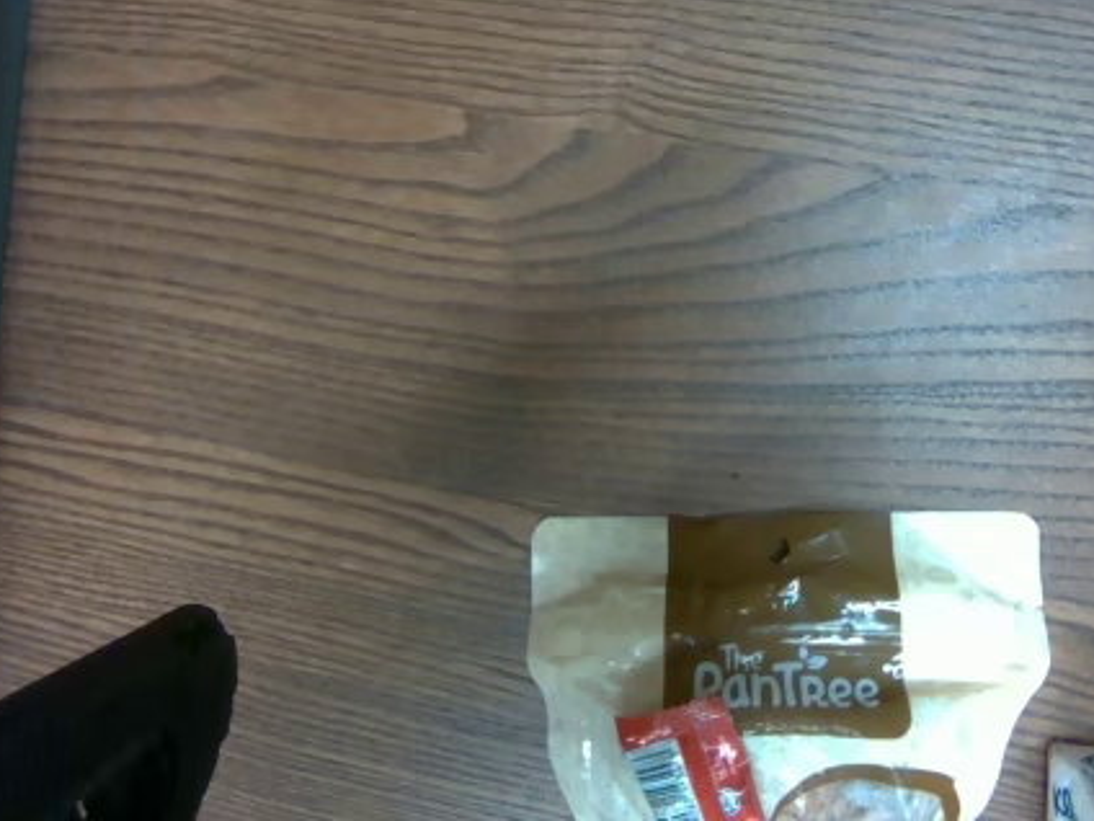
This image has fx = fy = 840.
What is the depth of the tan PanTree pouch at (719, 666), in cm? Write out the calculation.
Actual span: about 15.5 cm
Endpoints: (530, 666), (1046, 666)
Apparent span = 1046 - 530 = 516 px
Depth = focal length * actual span / apparent span = 840 * 15.5 / 516 = 25.2 cm
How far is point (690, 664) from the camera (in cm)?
24.8
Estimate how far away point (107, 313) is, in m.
0.284
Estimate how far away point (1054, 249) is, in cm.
24.9
